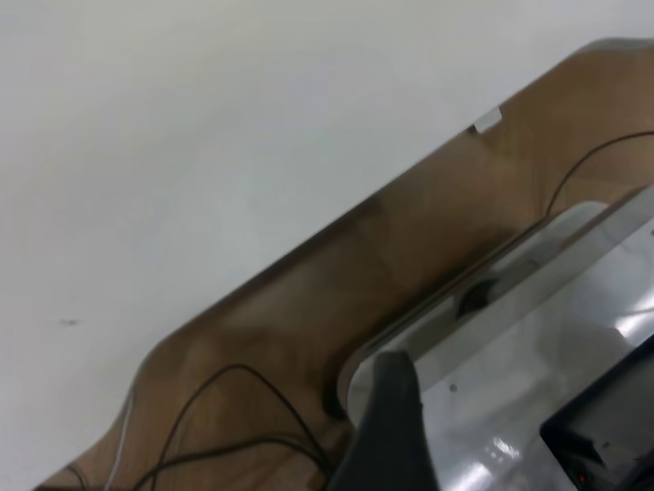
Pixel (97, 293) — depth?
32.0 centimetres

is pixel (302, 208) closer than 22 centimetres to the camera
No

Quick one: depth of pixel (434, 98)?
36.5 centimetres

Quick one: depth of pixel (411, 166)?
35.7 centimetres

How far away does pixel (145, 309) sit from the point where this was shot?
32.2 centimetres

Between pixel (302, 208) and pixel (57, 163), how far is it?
12.9 centimetres

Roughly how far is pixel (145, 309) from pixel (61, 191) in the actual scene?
7.5 centimetres

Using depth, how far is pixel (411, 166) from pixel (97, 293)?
18.2 centimetres

